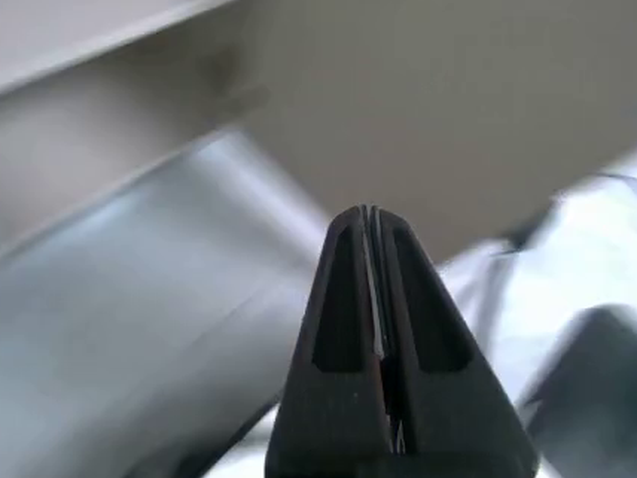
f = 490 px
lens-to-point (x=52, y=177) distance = 643 mm
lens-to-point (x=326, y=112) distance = 604 mm
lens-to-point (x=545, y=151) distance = 462 mm
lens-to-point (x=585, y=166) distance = 447 mm
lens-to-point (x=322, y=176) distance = 699 mm
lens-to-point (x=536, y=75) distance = 419 mm
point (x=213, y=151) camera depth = 891 mm
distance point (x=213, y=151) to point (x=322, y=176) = 285 mm
